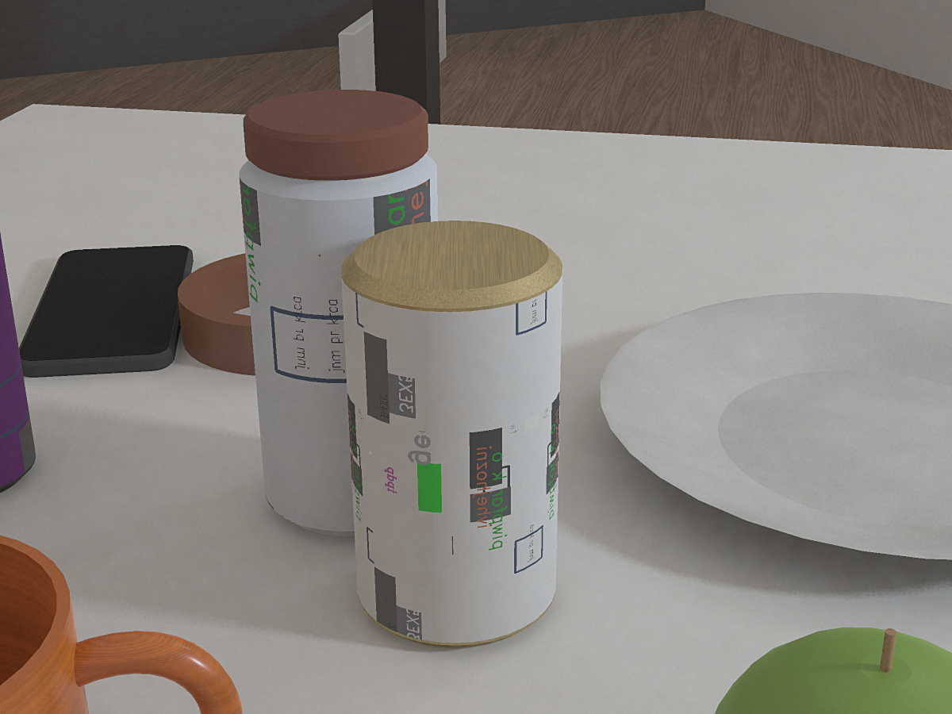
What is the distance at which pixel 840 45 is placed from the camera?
3855 millimetres

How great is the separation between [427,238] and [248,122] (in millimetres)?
75

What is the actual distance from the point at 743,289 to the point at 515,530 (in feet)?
1.06

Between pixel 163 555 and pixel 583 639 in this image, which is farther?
pixel 163 555

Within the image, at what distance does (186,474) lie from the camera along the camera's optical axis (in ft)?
1.76

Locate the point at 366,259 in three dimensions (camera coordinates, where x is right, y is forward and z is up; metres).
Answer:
(-0.032, 0.407, 0.029)

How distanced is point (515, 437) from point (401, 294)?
0.183 ft

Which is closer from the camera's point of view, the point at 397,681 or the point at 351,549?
the point at 397,681

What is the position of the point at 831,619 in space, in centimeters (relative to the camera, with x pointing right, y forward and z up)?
(11.5, 44.9, -8.5)

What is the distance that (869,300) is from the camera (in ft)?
2.10

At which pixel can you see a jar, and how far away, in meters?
[296,254], 0.447 meters

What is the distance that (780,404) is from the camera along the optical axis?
0.58 meters

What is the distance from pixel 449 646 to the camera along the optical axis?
433mm

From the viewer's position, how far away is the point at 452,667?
0.43 meters

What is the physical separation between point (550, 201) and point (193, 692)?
0.55m

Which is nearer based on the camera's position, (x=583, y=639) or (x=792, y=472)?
(x=583, y=639)

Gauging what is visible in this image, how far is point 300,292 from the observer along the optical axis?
0.45 m

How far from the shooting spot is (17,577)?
347 millimetres
